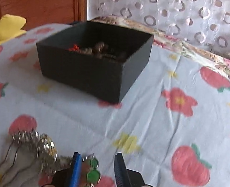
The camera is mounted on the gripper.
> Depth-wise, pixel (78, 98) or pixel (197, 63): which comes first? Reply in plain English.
That's pixel (78, 98).
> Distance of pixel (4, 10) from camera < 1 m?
Yes.
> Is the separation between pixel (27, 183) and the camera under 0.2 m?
Yes.
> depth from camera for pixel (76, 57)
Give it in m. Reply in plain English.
Approximately 0.179 m.
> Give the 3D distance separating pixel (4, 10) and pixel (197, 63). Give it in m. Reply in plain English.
About 0.924 m, straight-line.
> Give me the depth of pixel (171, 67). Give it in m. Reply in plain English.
Depth: 0.286 m.
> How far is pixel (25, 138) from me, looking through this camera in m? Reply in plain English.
Close to 0.135 m.
